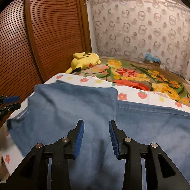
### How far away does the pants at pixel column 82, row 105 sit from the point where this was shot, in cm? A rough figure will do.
It's roughly 21 centimetres from the lens.

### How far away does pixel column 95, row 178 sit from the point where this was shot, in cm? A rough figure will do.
It's roughly 10 centimetres from the lens.

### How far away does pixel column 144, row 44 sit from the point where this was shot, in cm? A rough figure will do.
It's roughly 143 centimetres from the lens.

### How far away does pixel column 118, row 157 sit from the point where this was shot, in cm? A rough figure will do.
It's roughly 6 centimetres from the lens.

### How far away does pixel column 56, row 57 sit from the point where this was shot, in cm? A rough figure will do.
It's roughly 84 centimetres from the lens.

